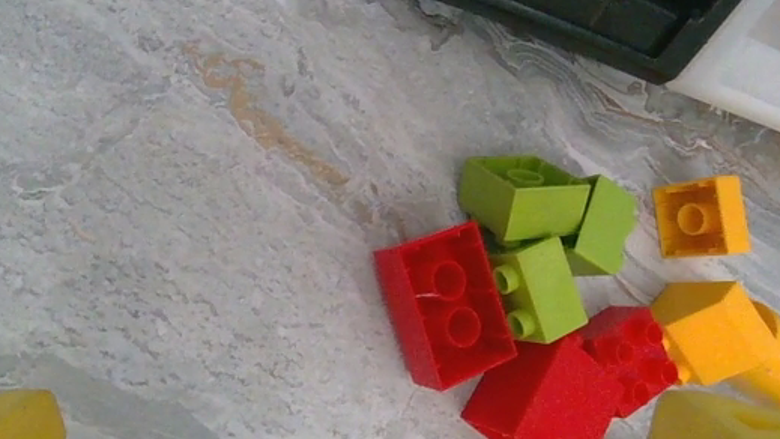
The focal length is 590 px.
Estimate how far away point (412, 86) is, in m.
0.225
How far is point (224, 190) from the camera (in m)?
0.193
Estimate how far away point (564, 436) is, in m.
0.191
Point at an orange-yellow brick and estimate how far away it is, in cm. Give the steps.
Pixel: (719, 337)
Opposite edges: (696, 283), (732, 375)
Apparent span = √((732 - 696)² + (375 - 283)²) = 99 px
True span ≈ 3.8 cm
Distance = focal length · true span / apparent span = 590 · 3.8 / 99 = 22.6 cm
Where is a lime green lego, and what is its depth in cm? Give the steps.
Pixel: (522, 197)
Opposite edges: (459, 199), (586, 199)
Apparent span = 586 - 459 = 127 px
True span ≈ 4.4 cm
Distance = focal length · true span / apparent span = 590 · 4.4 / 127 = 20.4 cm
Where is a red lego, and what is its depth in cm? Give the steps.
Pixel: (438, 283)
Opposite edges: (423, 238), (468, 378)
Apparent span = √((468 - 423)² + (378 - 238)²) = 147 px
True span ≈ 4.7 cm
Distance = focal length · true span / apparent span = 590 · 4.7 / 147 = 18.9 cm
